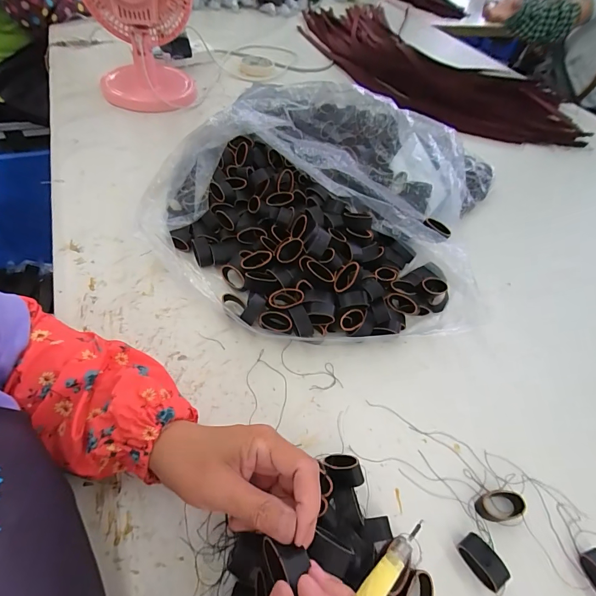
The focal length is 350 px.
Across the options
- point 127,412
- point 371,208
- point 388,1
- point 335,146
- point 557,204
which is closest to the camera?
point 127,412

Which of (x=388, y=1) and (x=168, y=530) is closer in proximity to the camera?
(x=168, y=530)

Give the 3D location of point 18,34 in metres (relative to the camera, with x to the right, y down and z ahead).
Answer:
(-0.723, -0.681, 0.893)

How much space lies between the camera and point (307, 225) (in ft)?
1.546

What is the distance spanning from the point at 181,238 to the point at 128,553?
0.353 metres

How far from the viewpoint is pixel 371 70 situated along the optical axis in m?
0.949

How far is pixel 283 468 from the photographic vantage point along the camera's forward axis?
0.766ft

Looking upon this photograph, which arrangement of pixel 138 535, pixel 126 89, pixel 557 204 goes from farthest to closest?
pixel 126 89 → pixel 557 204 → pixel 138 535

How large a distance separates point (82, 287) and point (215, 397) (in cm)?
22.4

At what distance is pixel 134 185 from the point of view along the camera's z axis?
0.548m

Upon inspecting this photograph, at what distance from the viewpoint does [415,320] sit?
0.452 m

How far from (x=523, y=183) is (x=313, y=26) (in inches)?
37.33

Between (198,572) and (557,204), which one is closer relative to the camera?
(198,572)

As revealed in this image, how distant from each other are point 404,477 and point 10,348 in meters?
0.366

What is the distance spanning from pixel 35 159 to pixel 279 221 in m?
0.963

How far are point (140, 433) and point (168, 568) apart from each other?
121mm

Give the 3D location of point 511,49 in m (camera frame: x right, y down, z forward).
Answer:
(0.985, -1.144, 1.589)

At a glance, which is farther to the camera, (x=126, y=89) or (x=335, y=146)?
(x=126, y=89)

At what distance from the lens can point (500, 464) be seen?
345 millimetres

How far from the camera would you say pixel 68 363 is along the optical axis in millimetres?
286

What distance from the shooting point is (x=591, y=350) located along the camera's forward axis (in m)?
0.439

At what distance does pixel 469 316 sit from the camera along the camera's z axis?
431 mm

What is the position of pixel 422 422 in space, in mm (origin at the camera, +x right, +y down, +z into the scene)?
(133, 133, 368)
